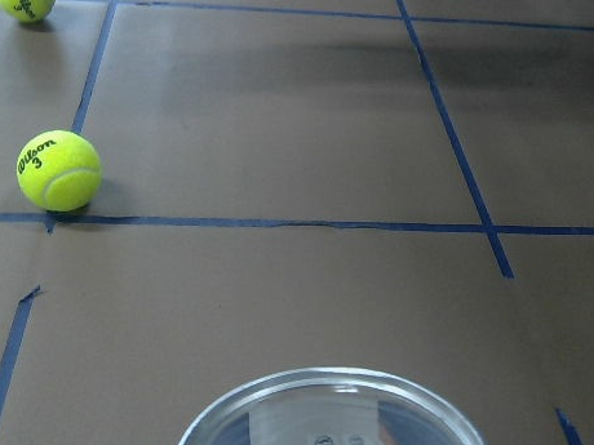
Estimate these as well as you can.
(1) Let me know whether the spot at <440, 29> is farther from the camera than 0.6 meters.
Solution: yes
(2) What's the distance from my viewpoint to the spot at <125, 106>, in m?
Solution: 0.643 meters
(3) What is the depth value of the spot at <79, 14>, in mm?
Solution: 766 millimeters
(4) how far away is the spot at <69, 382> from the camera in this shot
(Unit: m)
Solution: 0.414 meters
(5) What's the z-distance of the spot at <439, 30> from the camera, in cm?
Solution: 83.7 centimeters
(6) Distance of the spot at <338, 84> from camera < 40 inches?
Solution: yes
